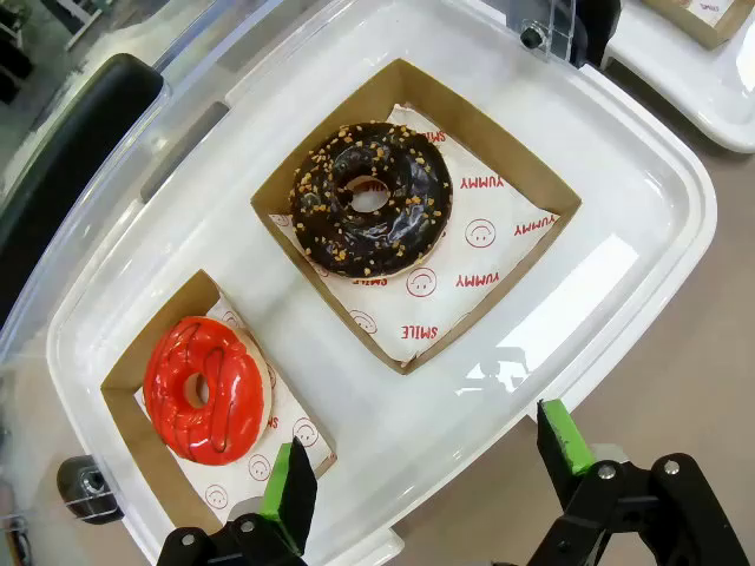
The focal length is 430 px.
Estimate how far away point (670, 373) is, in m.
0.208
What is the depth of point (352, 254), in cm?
22.3
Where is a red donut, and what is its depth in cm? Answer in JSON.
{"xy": [210, 435], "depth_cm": 22.9}
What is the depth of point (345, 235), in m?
0.223
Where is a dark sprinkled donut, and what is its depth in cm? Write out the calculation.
Pixel: (379, 242)
Endpoints: (290, 199), (451, 199)
Apparent size = 451 - 290 = 161 px
Actual size ~ 8.9 cm
Distance from the camera = focal length * actual size / apparent size = 430 * 8.9 / 161 = 23.8 cm
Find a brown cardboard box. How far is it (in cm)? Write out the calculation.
Pixel: (399, 83)
Endpoints: (322, 122), (499, 299)
Apparent size = sqrt((499 - 322)**2 + (299 - 122)**2) = 250 px
Actual size ~ 14.6 cm
Distance from the camera = focal length * actual size / apparent size = 430 * 14.6 / 250 = 25.1 cm
